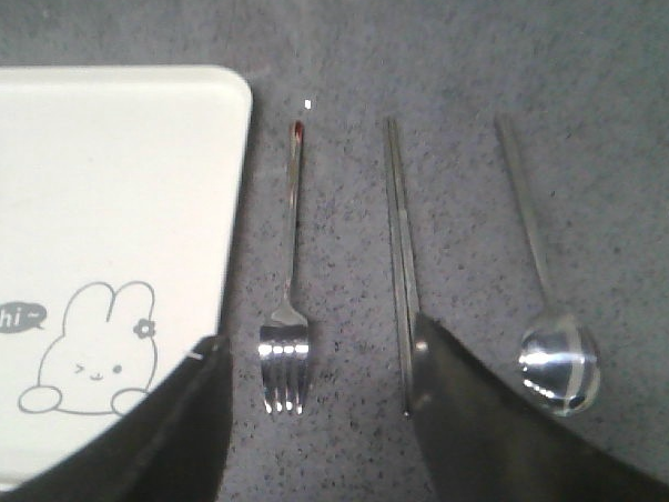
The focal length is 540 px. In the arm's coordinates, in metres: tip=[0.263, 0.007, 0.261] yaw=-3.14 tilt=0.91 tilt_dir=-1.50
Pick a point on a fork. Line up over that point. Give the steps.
Fork: at (284, 347)
Going straight down, the gripper lands at: (360, 472)
Gap right in the image ≈ -0.034 m
Gap up in the image ≈ 0.057 m
Image right, in the arm's axes = (cos(yaw), sin(yaw)) = (cos(-3.14), sin(-3.14)) = (-1.000, -0.002)
Image up, in the arm's axes = (-sin(yaw), cos(yaw)) = (0.002, -1.000)
Move = gap right × image right + gap up × image up = -0.034 × (-1.000, -0.002) + 0.057 × (0.002, -1.000) = (0.034, -0.057) m
New position = tip + move = (0.263, 0.007) + (0.034, -0.057) = (0.297, -0.050) m
Distance to move = √(0.034² + (-0.057)²) = 0.066 m
Lined up to begin with (within 0.02 m)? 0.066 ≥ 0.02, so no
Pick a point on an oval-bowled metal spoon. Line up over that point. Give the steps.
Oval-bowled metal spoon: at (559, 369)
Going straight down, the gripper lands at: (360, 472)
Gap right in the image ≈ 0.097 m
Gap up in the image ≈ 0.043 m
Image right, in the arm's axes = (cos(yaw), sin(yaw)) = (cos(-3.14), sin(-3.14)) = (-1.000, -0.002)
Image up, in the arm's axes = (-sin(yaw), cos(yaw)) = (0.002, -1.000)
Move = gap right × image right + gap up × image up = 0.097 × (-1.000, -0.002) + 0.043 × (0.002, -1.000) = (-0.097, -0.043) m
New position = tip + move = (0.263, 0.007) + (-0.097, -0.043) = (0.166, -0.036) m
Distance to move = √((-0.097)² + (-0.043)²) = 0.106 m
Lined up to begin with (within 0.02 m)? 0.106 ≥ 0.02, so no
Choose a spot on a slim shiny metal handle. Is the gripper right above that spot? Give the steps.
Slim shiny metal handle: at (508, 138)
Going straight down, the gripper lands at: (360, 472)
Gap right in the image ≈ 0.101 m
Gap up in the image ≈ 0.186 m
Image right, in the arm's axes = (cos(yaw), sin(yaw)) = (cos(-3.14), sin(-3.14)) = (-1.000, -0.002)
Image up, in the arm's axes = (-sin(yaw), cos(yaw)) = (0.002, -1.000)
Move = gap right × image right + gap up × image up = 0.101 × (-1.000, -0.002) + 0.186 × (0.002, -1.000) = (-0.101, -0.186) m
New position = tip + move = (0.263, 0.007) + (-0.101, -0.186) = (0.162, -0.179) m
Distance to move = √((-0.101)² + (-0.186)²) = 0.212 m
Lined up (within 0.02 m)? 0.212 ≥ 0.02, so no
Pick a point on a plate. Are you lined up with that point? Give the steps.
Plate: at (101, 171)
Going straight down, the gripper lands at: (360, 472)
Gap right in the image ≈ -0.153 m
Gap up in the image ≈ 0.175 m
Image right, in the arm's axes = (cos(yaw), sin(yaw)) = (cos(-3.14), sin(-3.14)) = (-1.000, -0.002)
Image up, in the arm's axes = (-sin(yaw), cos(yaw)) = (0.002, -1.000)
Move = gap right × image right + gap up × image up = -0.153 × (-1.000, -0.002) + 0.175 × (0.002, -1.000) = (0.153, -0.175) m
New position = tip + move = (0.263, 0.007) + (0.153, -0.175) = (0.416, -0.168) m
Distance to move = √(0.153² + (-0.175)²) = 0.232 m
Lined up (within 0.02 m)? 0.232 ≥ 0.02, so no
